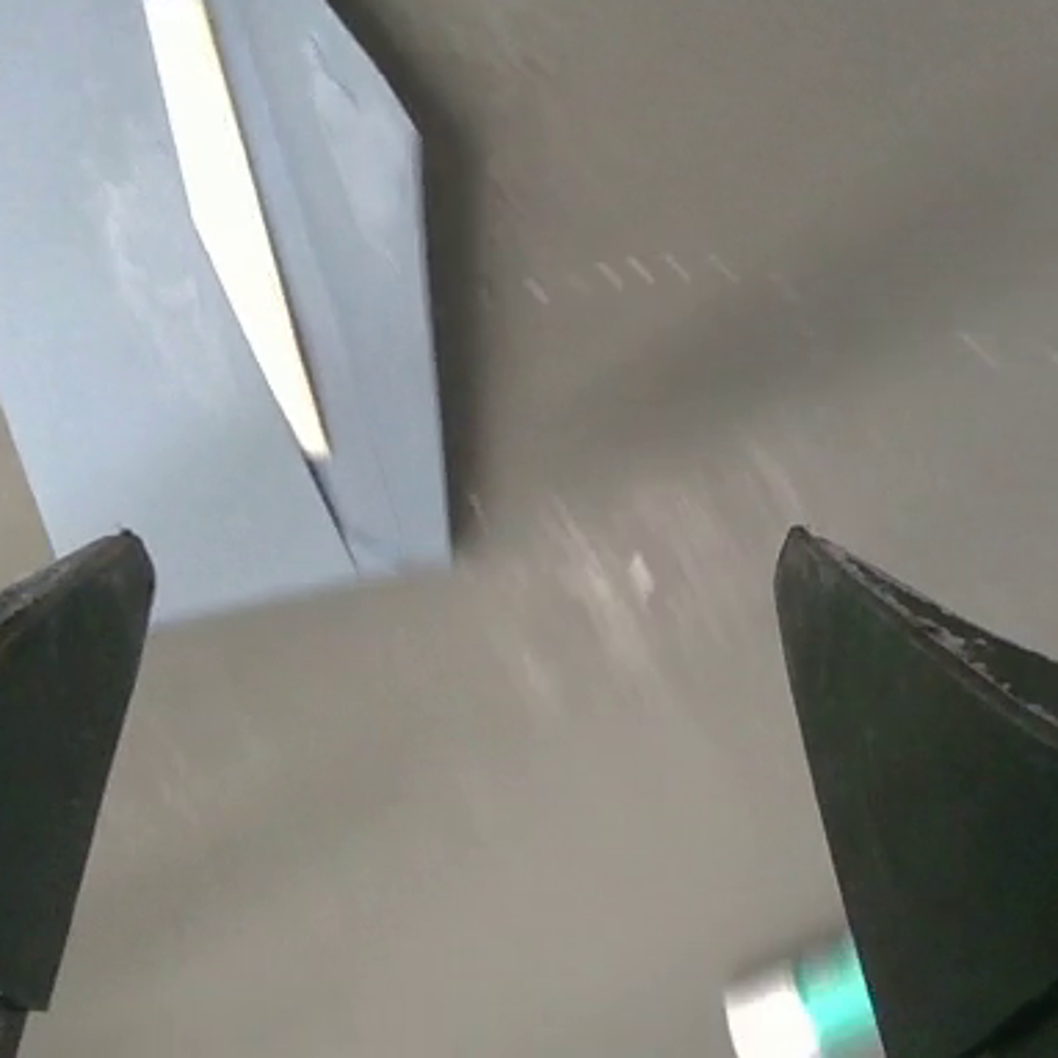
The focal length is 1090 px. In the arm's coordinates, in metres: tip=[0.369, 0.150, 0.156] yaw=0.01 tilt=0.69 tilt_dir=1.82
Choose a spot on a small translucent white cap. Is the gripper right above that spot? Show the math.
Small translucent white cap: pixel (785, 1028)
Where the gripper would land: (574, 381)
Gap right in the image ≈ 0.066 m
Gap up in the image ≈ -0.179 m
Image right, in the arm's axes = (cos(yaw), sin(yaw)) = (cos(0.01), sin(0.01)) = (1.000, 0.010)
Image up, in the arm's axes = (-sin(yaw), cos(yaw)) = (-0.010, 1.000)
Move = gap right · image right + gap up · image up = 0.066 · (1.000, 0.010) + (-0.179) · (-0.010, 1.000) = (0.068, -0.178) m
Goal = tip + move = (0.369, 0.150) + (0.068, -0.178) = (0.437, -0.028) m
Length of the move = √(0.068² + (-0.178)²) = 0.191 m
Lined up (within 0.02 m)? 0.191 ≥ 0.02, so no
